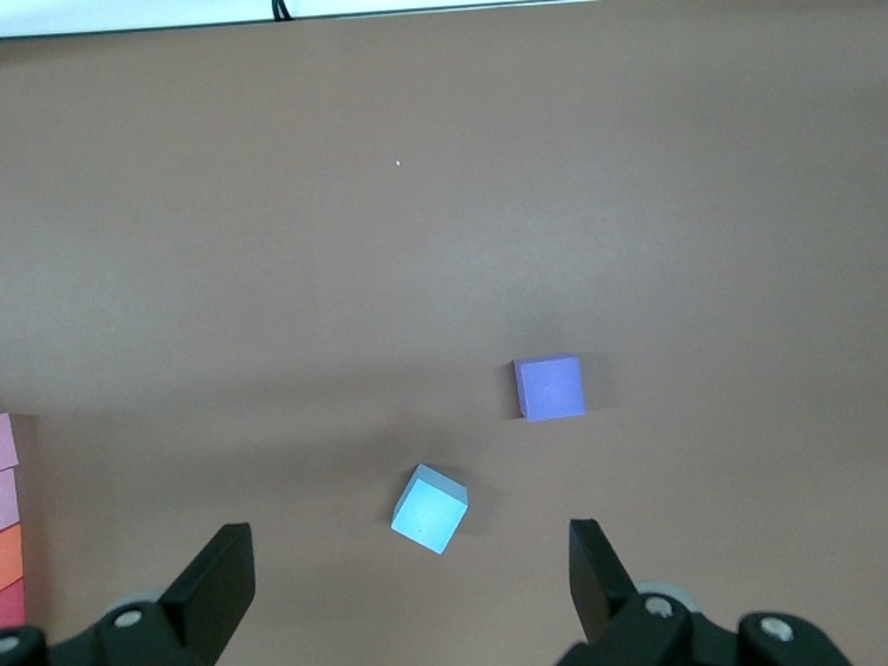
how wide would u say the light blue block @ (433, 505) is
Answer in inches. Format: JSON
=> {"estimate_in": 2.6}
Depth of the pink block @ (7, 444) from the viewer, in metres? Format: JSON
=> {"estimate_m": 0.601}
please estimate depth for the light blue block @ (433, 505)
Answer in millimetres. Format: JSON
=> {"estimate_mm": 552}
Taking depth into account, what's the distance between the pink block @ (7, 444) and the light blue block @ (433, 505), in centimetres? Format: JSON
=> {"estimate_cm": 48.8}
